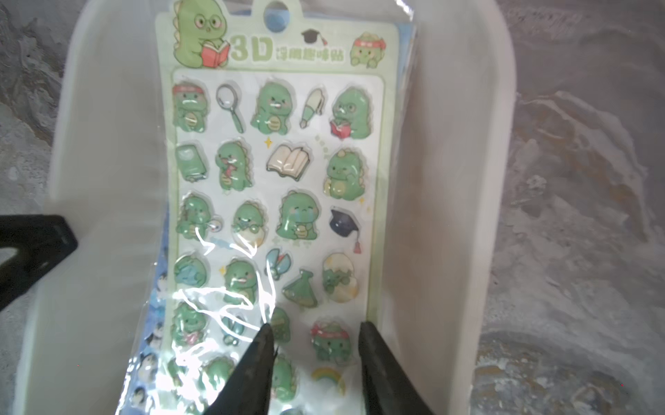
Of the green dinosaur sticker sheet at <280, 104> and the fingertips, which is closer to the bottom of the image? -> The fingertips
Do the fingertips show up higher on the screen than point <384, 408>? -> Yes
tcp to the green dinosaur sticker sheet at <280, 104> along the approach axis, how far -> 35 mm
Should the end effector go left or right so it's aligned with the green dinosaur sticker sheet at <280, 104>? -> Left
